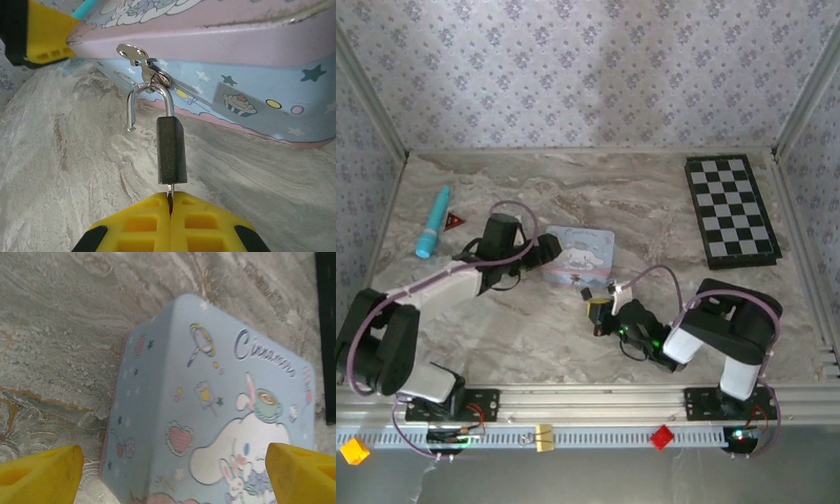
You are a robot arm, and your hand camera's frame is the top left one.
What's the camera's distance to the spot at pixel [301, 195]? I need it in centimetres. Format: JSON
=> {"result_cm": 9.0}
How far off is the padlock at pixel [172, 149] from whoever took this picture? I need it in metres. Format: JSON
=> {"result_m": 0.085}
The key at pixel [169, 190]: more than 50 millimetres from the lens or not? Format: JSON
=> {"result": true}
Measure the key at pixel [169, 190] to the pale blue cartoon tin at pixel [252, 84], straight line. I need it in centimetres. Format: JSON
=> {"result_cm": 5.4}
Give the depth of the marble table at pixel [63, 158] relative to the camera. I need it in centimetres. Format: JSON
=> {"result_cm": 21.7}
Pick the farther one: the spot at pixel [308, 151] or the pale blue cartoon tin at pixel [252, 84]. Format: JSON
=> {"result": "spot at pixel [308, 151]"}
